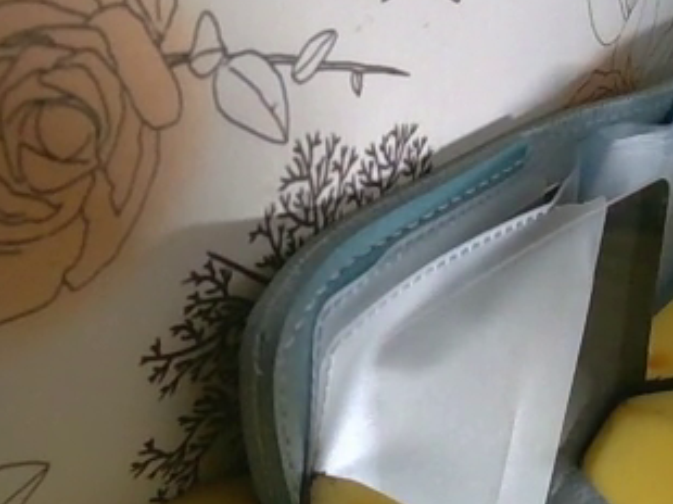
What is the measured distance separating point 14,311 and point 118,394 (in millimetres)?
15

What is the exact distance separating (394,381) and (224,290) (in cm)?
2.6

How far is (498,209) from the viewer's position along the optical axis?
103 mm

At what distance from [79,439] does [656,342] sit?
11.2 centimetres

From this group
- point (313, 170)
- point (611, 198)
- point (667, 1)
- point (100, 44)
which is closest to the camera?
point (100, 44)

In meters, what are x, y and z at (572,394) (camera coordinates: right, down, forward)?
(0.034, 0.021, 0.128)

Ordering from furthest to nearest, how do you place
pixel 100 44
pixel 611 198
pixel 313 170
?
pixel 611 198
pixel 313 170
pixel 100 44

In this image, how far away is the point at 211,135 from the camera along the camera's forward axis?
6.8cm

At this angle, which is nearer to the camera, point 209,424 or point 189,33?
point 189,33

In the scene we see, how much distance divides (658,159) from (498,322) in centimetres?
4.3

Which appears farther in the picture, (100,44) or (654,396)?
(654,396)

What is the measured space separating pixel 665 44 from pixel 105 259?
12.1 centimetres

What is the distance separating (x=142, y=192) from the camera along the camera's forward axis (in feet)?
0.210

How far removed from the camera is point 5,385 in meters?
0.060

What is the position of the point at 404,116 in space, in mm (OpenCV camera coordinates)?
(7, -15, 91)

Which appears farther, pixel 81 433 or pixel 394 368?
pixel 394 368

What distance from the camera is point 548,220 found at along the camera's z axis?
0.109 meters

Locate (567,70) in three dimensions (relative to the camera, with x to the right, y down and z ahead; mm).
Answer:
(32, -26, 121)

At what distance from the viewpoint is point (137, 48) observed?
2.28 inches

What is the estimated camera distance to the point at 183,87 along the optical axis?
0.207 ft

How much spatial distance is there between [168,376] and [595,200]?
66mm

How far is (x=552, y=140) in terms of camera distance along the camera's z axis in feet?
0.362

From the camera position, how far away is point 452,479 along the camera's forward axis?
4.29 inches
